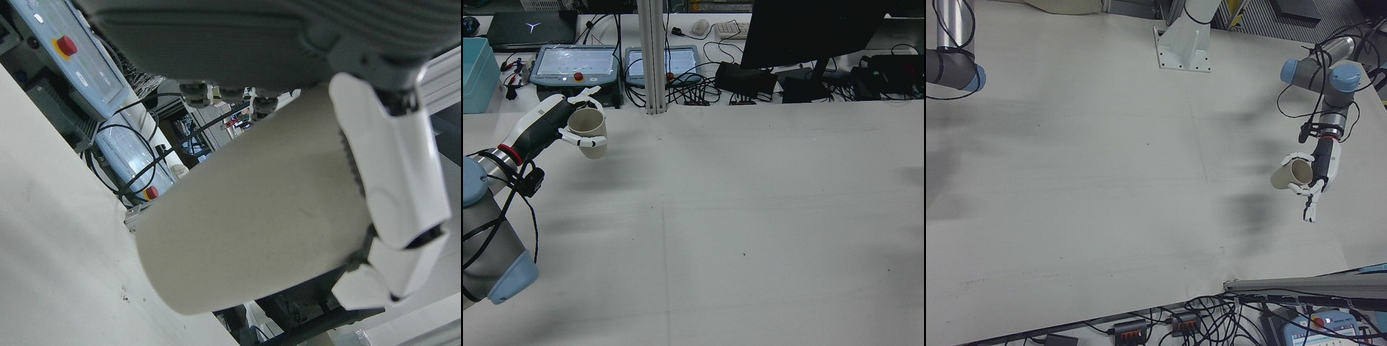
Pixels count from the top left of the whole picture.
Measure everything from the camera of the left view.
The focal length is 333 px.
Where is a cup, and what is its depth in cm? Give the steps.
Pixel: (252, 230)
Endpoints: (222, 149), (282, 289)
Apparent span = √((282 - 222)² + (289 - 149)²) = 152 px
Physical span ≈ 5.4 cm
Depth = focal length × physical span / apparent span = 333 × 5.4 / 152 = 11.8 cm
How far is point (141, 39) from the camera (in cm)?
7.8
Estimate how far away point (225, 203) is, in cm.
11.4
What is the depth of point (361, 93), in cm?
7.3
